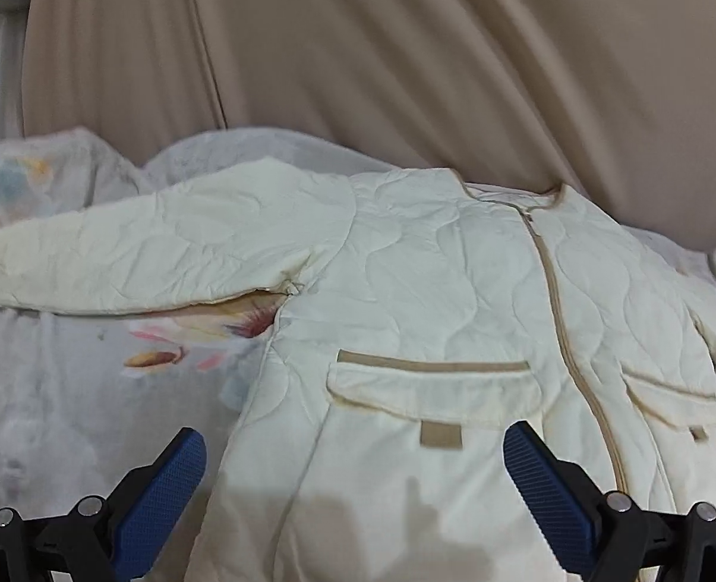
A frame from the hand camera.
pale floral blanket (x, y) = (55,409)
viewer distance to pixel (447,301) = 34.8 cm
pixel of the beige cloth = (412,53)
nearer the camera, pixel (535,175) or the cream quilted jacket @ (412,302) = the cream quilted jacket @ (412,302)
